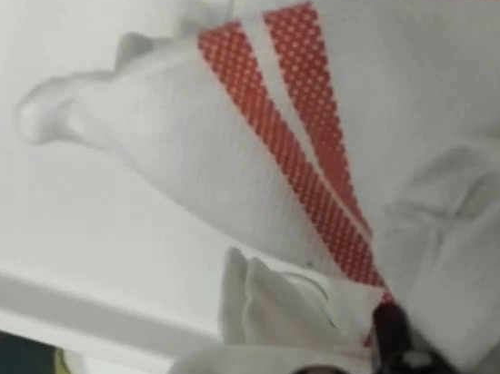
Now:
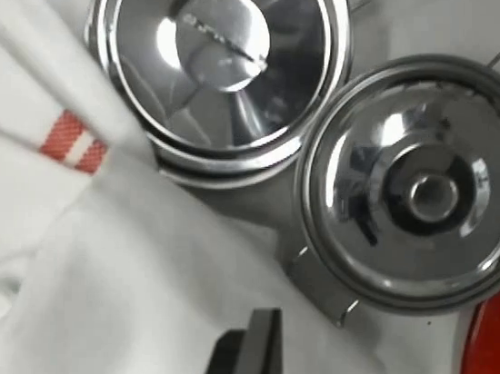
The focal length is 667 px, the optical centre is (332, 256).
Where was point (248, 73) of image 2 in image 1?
out of view
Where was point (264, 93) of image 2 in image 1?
out of view
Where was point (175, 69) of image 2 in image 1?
out of view
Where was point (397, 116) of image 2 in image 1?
out of view
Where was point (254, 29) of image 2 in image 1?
out of view
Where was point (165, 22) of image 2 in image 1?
out of view
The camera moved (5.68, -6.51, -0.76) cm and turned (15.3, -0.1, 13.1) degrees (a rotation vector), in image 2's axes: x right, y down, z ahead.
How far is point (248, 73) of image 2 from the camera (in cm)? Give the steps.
Match in image 1: out of view, so can't triangulate
Depth by eye ≈ 25.3 cm
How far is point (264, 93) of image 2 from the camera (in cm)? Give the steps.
Match in image 1: out of view, so can't triangulate
Depth by eye ≈ 25.4 cm
